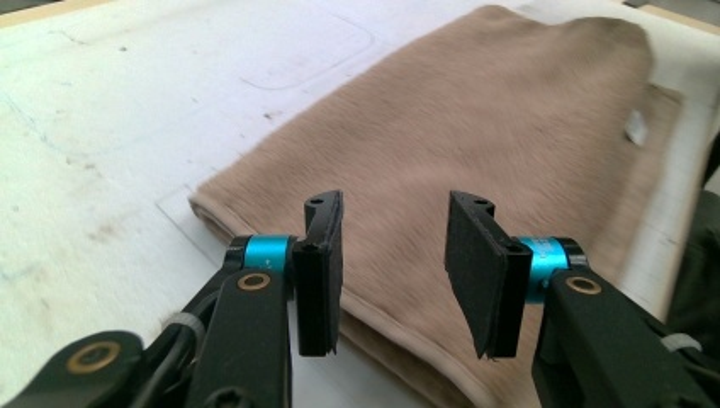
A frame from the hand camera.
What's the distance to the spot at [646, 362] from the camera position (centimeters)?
~5.2 cm
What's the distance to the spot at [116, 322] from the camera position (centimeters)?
~16.3 cm
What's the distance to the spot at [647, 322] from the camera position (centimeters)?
~6.2 cm
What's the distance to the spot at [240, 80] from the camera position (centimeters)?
~29.3 cm
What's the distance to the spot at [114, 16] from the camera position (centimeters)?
~34.4 cm
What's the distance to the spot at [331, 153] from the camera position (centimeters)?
~23.1 cm
